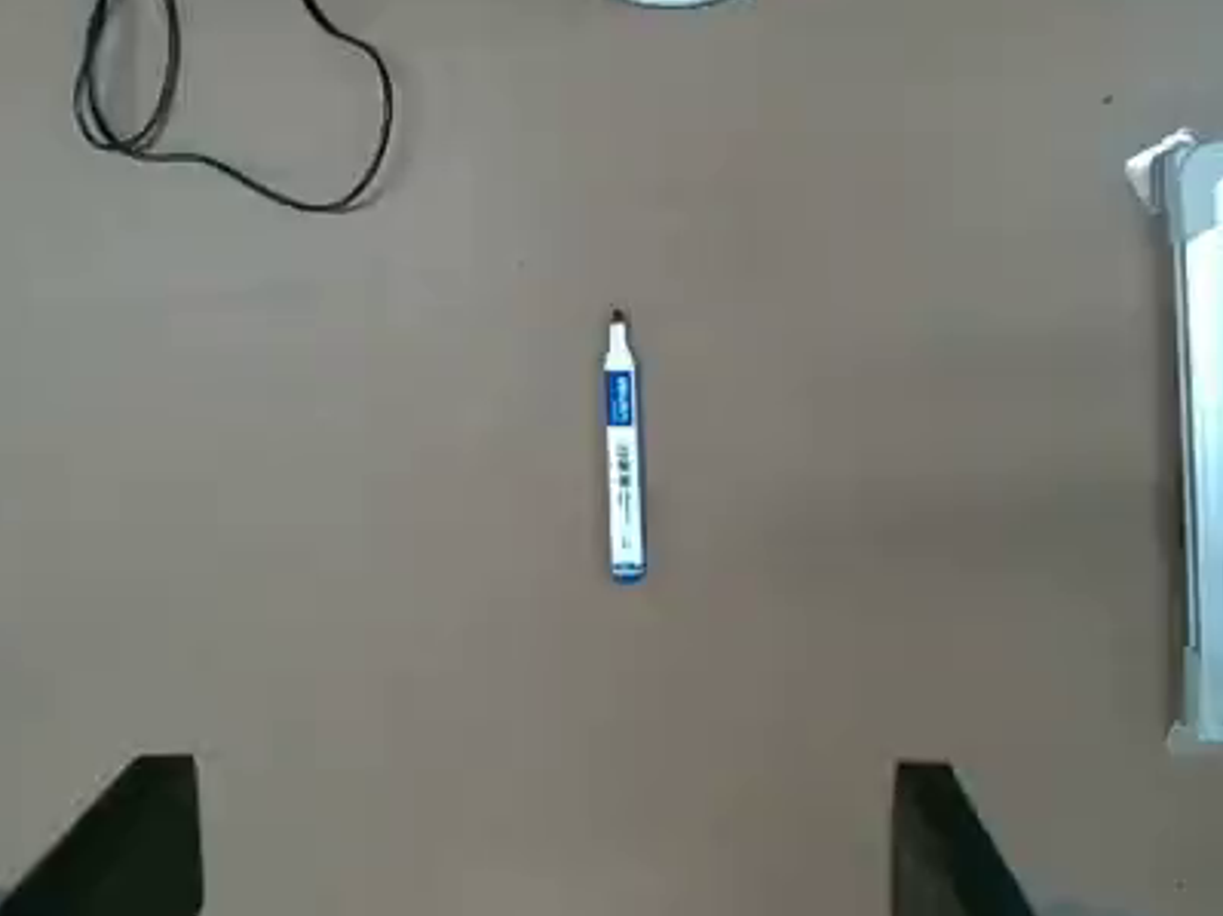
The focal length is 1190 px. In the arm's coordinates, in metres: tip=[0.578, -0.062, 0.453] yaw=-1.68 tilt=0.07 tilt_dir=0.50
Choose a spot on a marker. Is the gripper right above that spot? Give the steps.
Marker: pixel (620, 442)
Where the gripper would land: (649, 430)
Error right in the picture ≈ -0.013 m
Error up in the picture ≈ -0.006 m
Picture right, in the arm's axes = (cos(yaw), sin(yaw)) = (cos(-1.68), sin(-1.68)) = (-0.109, -0.994)
Picture up, in the arm's axes = (-sin(yaw), cos(yaw)) = (0.994, -0.109)
Move = error right × picture right + error up × picture up = -0.013 × (-0.109, -0.994) + (-0.006) × (0.994, -0.109) = (-0.005, 0.014) m
New position = tip + move = (0.578, -0.062) + (-0.005, 0.014) = (0.573, -0.048) m
Length of the move = √((-0.005)² + 0.014²) = 0.015 m
Lined up (within 0.02 m)? 0.015 < 0.02, so yes
